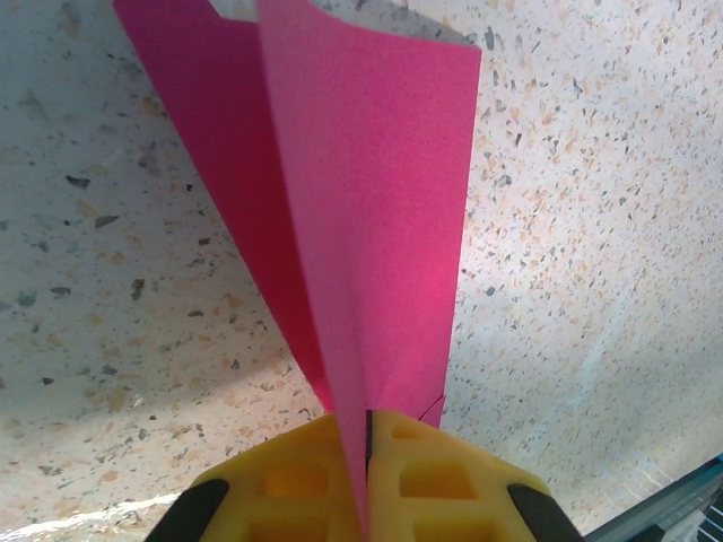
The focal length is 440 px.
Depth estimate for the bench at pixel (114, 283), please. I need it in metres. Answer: Depth: 0.081 metres.
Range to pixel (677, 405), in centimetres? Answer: Its depth is about 32.0 centimetres.
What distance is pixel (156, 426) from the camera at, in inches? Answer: Somewhere near 3.8 inches.
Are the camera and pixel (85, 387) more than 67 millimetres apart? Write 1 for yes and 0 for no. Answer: 1
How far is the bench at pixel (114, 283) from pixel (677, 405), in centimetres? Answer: Somewhere around 38.0 centimetres.
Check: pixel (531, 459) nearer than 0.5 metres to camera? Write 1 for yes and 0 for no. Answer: 1
